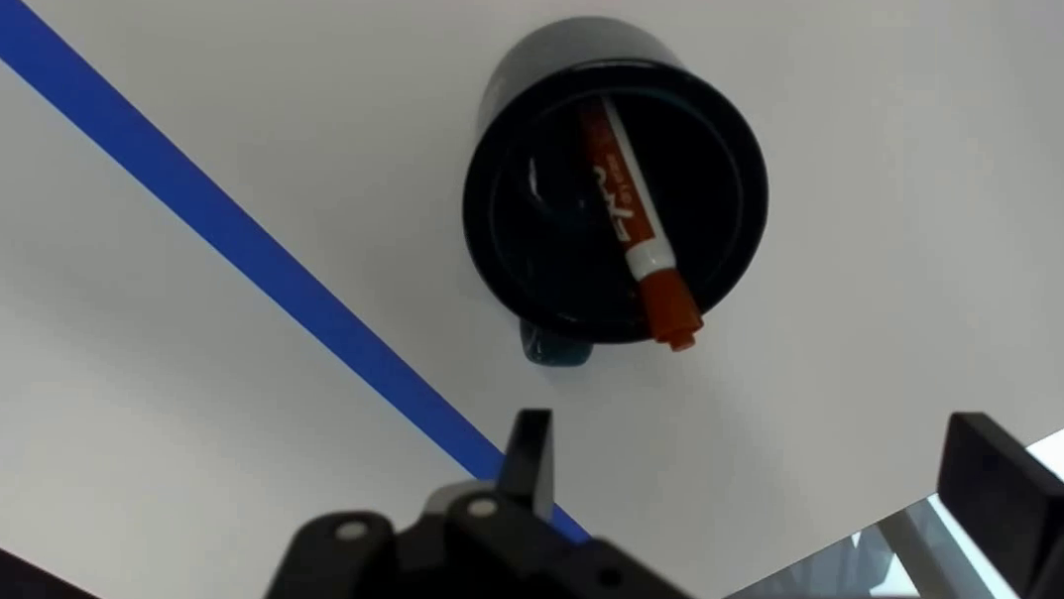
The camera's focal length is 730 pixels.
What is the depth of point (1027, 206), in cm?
36.4
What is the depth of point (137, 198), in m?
0.308
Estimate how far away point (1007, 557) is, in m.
0.134
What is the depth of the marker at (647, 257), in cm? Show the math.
Real size ≈ 9.5 cm
Opposite edges: (586, 109), (685, 349)
Size in pixels = √((685 - 586)² + (349 - 109)²) = 260 px
Distance from the camera = focal length · real size / size in pixels = 730 · 9.5 / 260 = 26.7 cm
